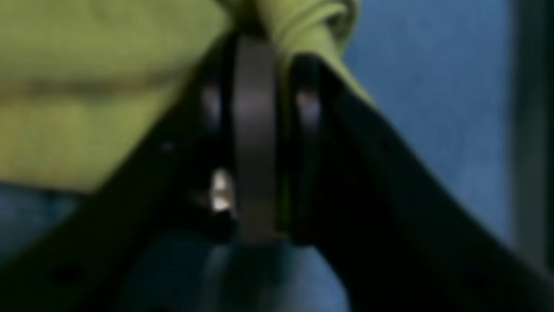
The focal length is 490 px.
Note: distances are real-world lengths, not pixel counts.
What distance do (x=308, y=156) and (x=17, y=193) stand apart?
0.288 ft

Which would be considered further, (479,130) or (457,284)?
(479,130)

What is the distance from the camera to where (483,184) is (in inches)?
4.66

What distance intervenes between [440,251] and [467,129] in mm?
61

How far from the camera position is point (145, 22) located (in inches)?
4.33

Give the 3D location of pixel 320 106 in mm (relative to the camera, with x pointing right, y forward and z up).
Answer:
(8, 89, 9)

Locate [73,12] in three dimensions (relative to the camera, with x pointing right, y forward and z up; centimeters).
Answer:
(-4.8, 11.2, 3.4)

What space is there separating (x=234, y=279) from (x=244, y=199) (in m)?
0.05

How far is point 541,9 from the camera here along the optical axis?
10.6cm

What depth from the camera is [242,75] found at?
0.09 meters

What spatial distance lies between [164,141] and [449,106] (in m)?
0.07

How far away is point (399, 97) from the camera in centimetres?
11.8

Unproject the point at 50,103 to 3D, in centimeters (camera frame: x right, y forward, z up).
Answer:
(-5.6, 12.0, 1.3)

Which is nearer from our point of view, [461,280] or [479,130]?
[461,280]

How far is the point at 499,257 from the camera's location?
0.06 metres

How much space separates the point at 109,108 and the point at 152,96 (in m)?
0.01

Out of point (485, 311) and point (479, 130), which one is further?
point (479, 130)

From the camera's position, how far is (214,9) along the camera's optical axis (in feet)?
0.35

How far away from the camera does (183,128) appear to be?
3.36 inches

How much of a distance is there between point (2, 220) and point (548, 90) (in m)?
0.14

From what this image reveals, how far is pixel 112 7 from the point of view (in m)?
0.11
